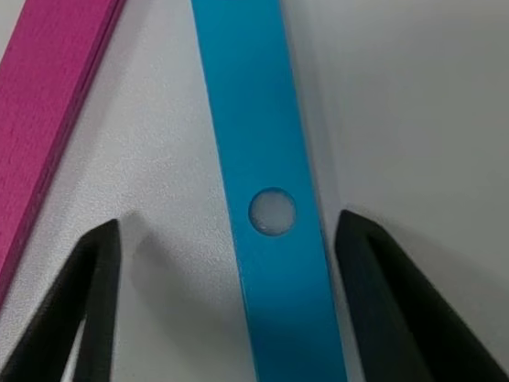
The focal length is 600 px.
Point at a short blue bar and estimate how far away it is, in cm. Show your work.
Location: (289, 335)
Opposite edges: (229, 222), (319, 206)
Apparent size = √((319 − 229)² + (222 − 206)²) = 91 px
True size ≈ 1.9 cm
Distance = focal length × true size / apparent size = 600 × 1.9 / 91 = 12.5 cm
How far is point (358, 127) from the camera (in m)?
0.129
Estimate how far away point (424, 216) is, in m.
0.128
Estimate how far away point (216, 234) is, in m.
0.131
